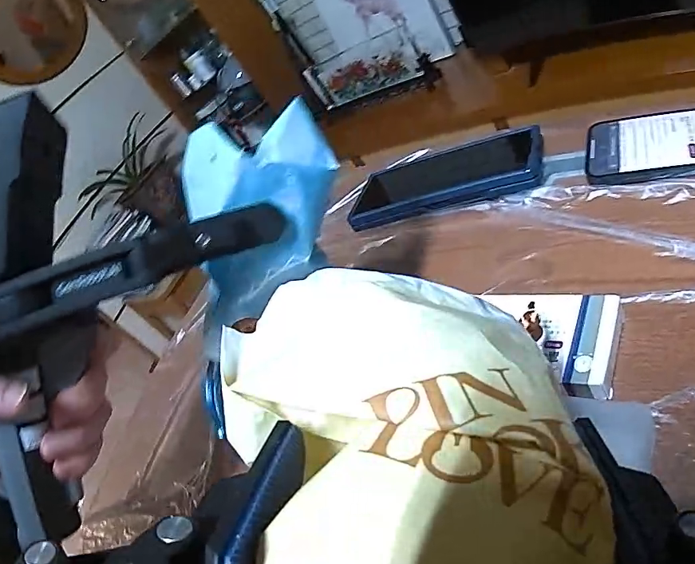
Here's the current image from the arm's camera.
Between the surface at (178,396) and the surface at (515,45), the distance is 45.1 in.
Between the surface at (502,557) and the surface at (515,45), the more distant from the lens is the surface at (515,45).
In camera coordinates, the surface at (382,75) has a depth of 56.2 in.
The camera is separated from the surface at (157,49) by 72.1 in.
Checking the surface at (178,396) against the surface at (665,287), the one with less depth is the surface at (665,287).
